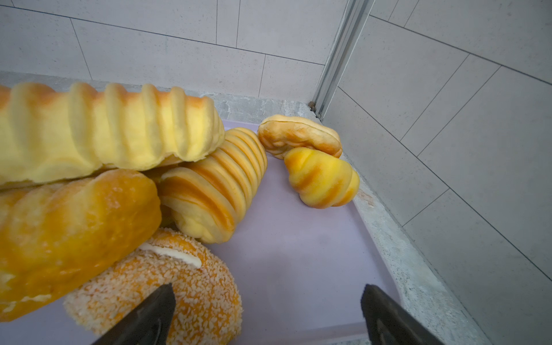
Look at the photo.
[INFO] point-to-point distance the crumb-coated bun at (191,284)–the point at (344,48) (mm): 473
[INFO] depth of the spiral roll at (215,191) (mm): 134
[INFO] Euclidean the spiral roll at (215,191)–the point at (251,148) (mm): 80
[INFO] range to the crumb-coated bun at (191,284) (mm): 109
